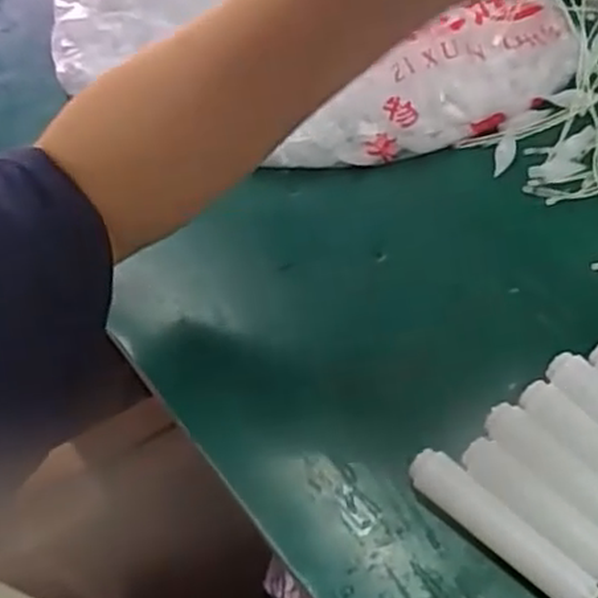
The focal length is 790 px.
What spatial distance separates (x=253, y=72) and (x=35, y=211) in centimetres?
10.2

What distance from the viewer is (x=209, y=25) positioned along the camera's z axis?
0.285m

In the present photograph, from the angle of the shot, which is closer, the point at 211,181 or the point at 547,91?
the point at 211,181

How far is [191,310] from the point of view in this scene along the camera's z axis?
1.432ft

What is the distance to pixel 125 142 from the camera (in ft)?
1.066

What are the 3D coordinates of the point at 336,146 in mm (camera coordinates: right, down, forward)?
(23, -92, 477)

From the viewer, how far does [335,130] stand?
0.474 meters

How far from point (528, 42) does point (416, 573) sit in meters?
0.321

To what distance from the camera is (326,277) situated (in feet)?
1.446

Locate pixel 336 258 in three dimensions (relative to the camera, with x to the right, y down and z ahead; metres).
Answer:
(0.021, -0.023, 0.447)

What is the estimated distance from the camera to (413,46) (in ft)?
1.545

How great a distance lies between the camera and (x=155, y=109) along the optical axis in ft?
1.023

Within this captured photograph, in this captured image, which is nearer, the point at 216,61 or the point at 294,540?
the point at 216,61

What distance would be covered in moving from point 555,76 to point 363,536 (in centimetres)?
30.7

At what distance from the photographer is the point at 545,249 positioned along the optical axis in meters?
0.423

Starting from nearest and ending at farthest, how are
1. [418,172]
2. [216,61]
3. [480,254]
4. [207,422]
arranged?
[216,61], [207,422], [480,254], [418,172]

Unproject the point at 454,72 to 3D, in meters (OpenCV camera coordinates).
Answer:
(0.092, -0.134, 0.470)

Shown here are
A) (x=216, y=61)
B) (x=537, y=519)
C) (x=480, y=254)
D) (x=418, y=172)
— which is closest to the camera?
(x=216, y=61)

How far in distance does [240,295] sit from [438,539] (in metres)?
0.176

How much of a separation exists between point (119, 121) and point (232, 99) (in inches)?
2.09

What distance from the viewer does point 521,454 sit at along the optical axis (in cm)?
34.2

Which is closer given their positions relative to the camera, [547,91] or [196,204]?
[196,204]

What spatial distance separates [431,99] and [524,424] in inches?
8.44
